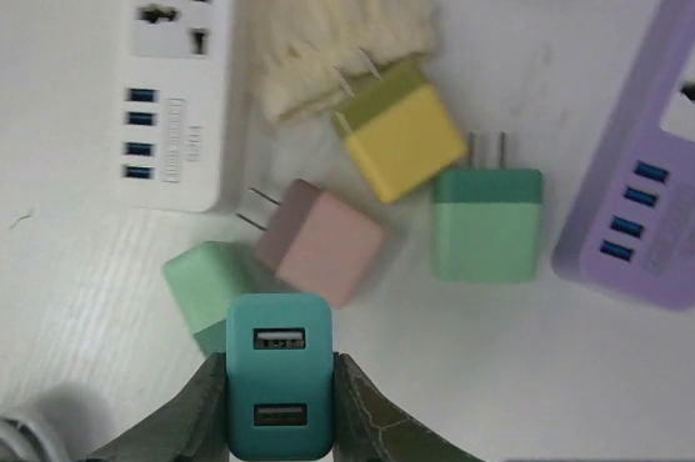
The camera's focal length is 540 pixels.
What distance is the pale green plug at 208,281 from the camera at (inches)? Roughly is fine.
Somewhere near 9 in.
What distance is the yellow plug at 400,136 from the camera at (inches)? Roughly is fine.
Somewhere near 8 in.
What distance is the pink plug at 320,244 from the camera at (inches)? Roughly is fine.
Somewhere near 9 in.
What distance is the white power strip at 178,105 from the camera at (inches)? Roughly is fine.
Somewhere near 9 in.
What distance is the purple power strip at 679,175 from the camera at (inches)? Roughly is fine.
Somewhere near 8 in.
